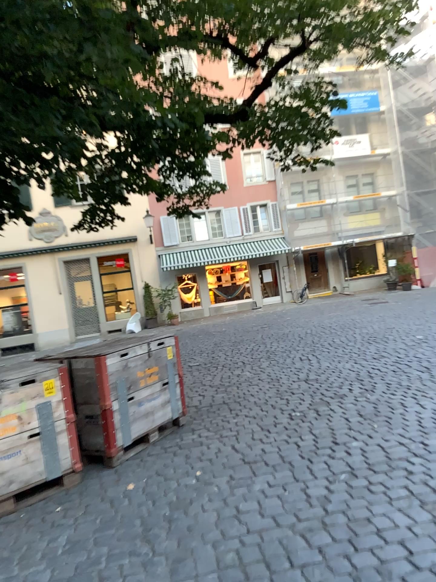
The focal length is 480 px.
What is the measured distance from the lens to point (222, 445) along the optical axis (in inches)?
165

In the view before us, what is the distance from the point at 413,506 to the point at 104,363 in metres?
2.58

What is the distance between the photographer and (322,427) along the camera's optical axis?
430cm

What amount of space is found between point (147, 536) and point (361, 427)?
85.5 inches

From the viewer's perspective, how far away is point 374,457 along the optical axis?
355 centimetres

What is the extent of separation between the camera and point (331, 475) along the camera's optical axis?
333cm

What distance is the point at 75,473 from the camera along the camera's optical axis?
12.5 ft

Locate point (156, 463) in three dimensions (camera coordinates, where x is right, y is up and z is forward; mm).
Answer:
(-497, -1474, 3947)

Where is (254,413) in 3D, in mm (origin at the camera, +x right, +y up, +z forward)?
(385, -1328, 4934)

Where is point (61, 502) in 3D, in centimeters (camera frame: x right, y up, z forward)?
(-112, -156, 344)

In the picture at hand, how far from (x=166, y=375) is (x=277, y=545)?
8.53ft

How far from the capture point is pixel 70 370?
4.18 meters

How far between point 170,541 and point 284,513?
684 millimetres

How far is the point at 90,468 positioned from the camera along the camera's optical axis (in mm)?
4039

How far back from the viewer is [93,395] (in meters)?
4.14

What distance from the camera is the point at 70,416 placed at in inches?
150
